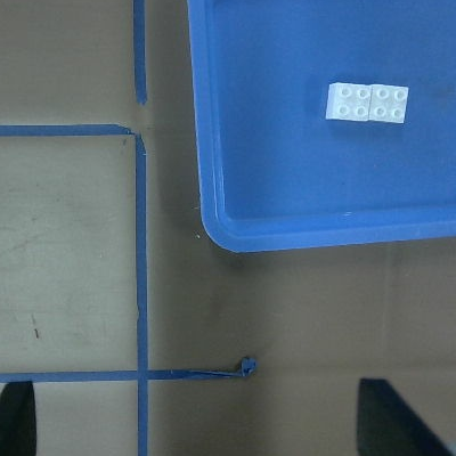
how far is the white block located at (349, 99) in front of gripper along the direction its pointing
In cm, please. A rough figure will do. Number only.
32
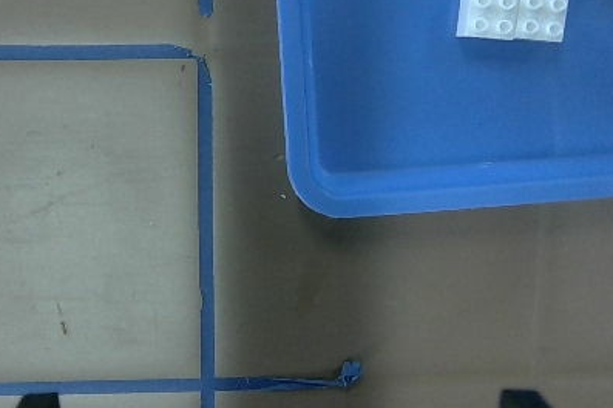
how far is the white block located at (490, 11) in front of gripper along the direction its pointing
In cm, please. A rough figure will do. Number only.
32
